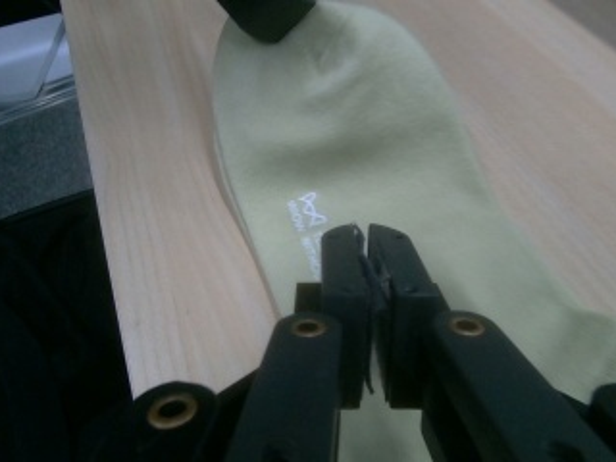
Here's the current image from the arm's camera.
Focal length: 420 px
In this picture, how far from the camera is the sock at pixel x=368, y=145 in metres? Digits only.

0.148

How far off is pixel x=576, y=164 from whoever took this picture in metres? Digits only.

0.144

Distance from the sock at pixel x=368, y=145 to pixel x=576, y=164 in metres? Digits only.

0.074

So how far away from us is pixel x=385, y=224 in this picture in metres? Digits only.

0.133

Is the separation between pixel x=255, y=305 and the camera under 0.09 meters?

no

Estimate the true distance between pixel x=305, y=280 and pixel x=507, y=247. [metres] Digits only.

0.066

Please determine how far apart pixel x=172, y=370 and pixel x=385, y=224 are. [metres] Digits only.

0.078

